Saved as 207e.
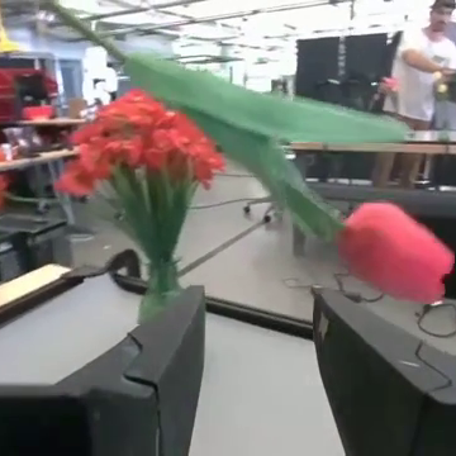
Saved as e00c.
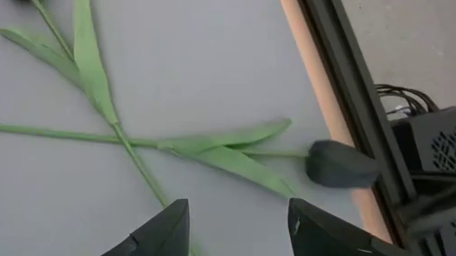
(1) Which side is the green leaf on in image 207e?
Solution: right
